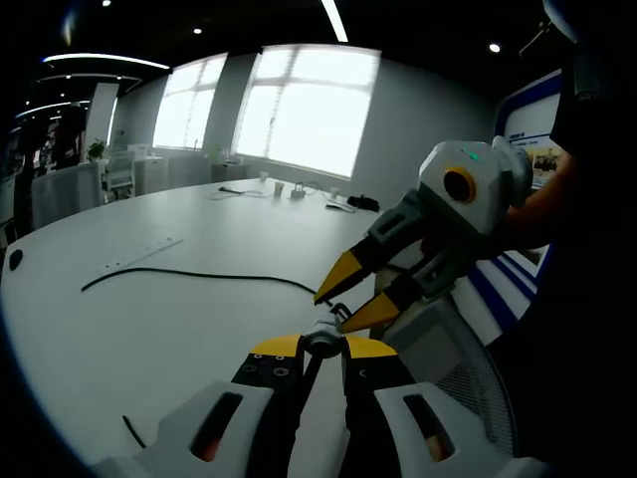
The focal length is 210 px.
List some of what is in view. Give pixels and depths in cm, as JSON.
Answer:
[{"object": "gland", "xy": [324, 337], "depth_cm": 10.6}]

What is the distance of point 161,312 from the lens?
29.4 centimetres

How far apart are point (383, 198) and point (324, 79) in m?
1.736

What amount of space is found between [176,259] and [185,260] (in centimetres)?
2.6

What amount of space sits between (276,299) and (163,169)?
12.013ft

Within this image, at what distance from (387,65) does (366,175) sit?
4.893 feet

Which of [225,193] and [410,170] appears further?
[410,170]

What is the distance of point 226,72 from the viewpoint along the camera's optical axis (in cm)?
239.5

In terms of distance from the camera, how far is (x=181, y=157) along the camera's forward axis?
5.124 ft

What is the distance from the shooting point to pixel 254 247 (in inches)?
25.08

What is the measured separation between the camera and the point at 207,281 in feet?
1.388

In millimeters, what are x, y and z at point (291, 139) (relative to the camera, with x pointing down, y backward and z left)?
(-1317, -2509, 402)

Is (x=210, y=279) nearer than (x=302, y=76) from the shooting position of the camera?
Yes

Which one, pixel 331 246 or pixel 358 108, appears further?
pixel 358 108

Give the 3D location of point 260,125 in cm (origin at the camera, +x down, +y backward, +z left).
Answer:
(-162.5, -257.5, 87.2)

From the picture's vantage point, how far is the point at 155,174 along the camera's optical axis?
8.468 ft

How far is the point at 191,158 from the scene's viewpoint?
5.449 feet

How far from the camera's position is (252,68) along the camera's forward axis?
2.277 metres
